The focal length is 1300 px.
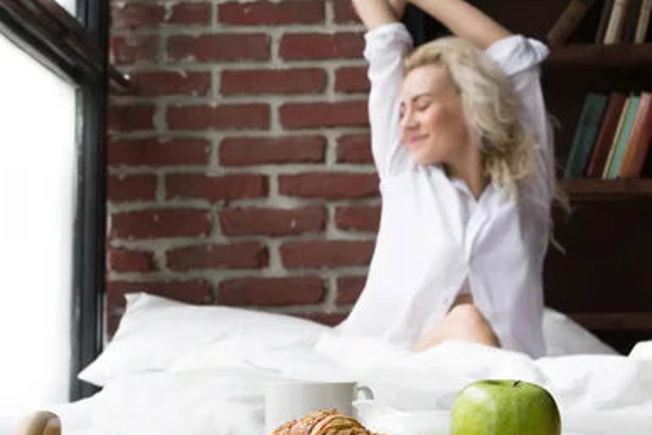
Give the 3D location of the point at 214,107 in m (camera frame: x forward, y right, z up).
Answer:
(3.16, -0.27, 0.27)

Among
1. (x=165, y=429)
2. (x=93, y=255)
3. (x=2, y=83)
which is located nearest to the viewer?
(x=165, y=429)

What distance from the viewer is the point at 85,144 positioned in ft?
9.99

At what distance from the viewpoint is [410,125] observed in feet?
9.16

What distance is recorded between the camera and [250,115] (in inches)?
124

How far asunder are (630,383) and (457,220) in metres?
1.18

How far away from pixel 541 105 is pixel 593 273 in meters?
0.56

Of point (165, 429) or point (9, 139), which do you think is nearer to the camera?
point (165, 429)

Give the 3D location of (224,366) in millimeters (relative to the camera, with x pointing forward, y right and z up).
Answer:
(1958, -153, -225)

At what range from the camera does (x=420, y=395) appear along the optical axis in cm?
162

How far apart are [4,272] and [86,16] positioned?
867 millimetres

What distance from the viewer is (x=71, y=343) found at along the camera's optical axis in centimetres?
299

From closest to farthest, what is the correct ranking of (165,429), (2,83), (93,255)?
1. (165,429)
2. (2,83)
3. (93,255)

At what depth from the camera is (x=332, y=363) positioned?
206 centimetres

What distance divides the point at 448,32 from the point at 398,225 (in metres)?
0.62

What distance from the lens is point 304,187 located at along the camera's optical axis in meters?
3.12

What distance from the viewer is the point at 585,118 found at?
3119 millimetres

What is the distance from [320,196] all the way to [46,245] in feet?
2.27

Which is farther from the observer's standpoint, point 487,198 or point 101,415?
point 487,198

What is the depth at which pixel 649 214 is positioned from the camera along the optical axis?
325cm

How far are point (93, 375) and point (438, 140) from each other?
2.88 feet

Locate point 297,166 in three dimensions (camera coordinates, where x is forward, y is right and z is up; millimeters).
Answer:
(3132, -69, 124)
